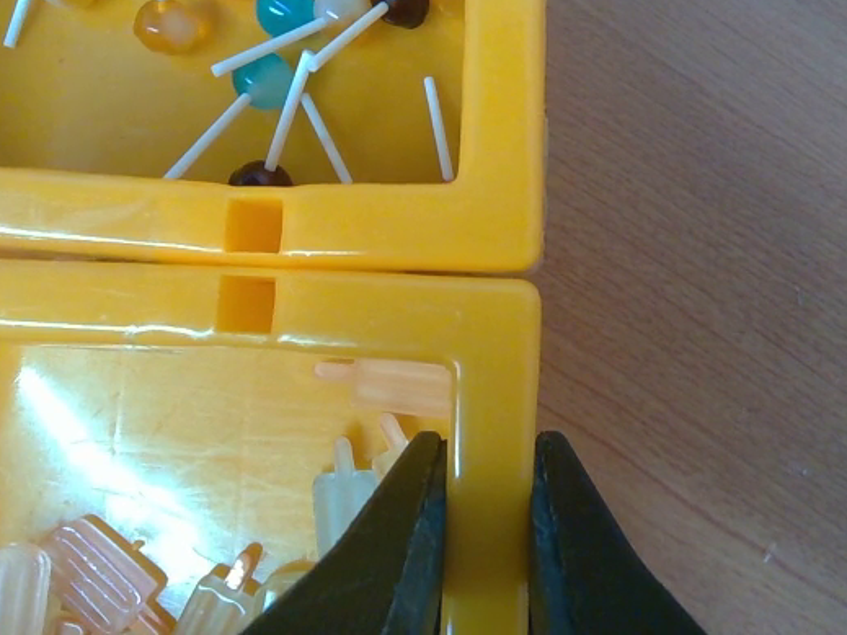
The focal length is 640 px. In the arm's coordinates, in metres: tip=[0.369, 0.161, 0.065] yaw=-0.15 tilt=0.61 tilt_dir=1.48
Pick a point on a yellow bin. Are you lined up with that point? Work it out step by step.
Yellow bin: at (80, 116)
Going straight down, the gripper lands at: (492, 468)
Offset right in the picture ≈ -0.107 m
Offset up in the picture ≈ 0.075 m
Picture right, in the arm's axes = (cos(yaw), sin(yaw)) = (cos(-0.15), sin(-0.15)) = (0.989, -0.149)
Picture up, in the arm's axes = (-sin(yaw), cos(yaw)) = (0.149, 0.989)
Move = offset right × picture right + offset up × picture up = -0.107 × (0.989, -0.149) + 0.075 × (0.149, 0.989) = (-0.095, 0.090) m
Target = tip + move = (0.369, 0.161) + (-0.095, 0.090) = (0.274, 0.251) m
Length of the move = √((-0.095)² + 0.090²) = 0.131 m
Lined up (within 0.02 m)? 0.131 ≥ 0.02, so no
